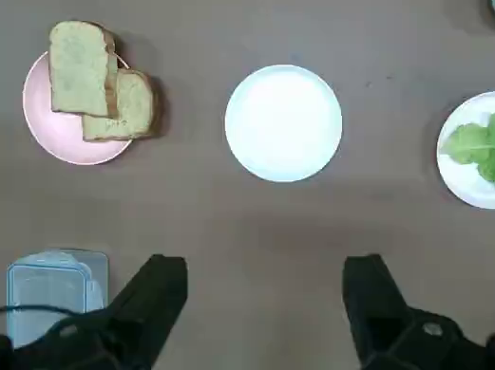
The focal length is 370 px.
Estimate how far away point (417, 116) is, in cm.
58.7
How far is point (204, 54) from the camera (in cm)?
59.6
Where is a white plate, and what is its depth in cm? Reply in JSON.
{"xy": [464, 180], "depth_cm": 58.9}
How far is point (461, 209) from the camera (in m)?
0.598
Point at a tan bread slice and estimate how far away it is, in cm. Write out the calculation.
Pixel: (82, 47)
Edges: (83, 22), (83, 113)
Span in pixels = 113 - 22 = 91 px
True span ~ 13.7 cm
Distance from the camera = focal length * true span / span in pixels = 370 * 13.7 / 91 = 55.7 cm
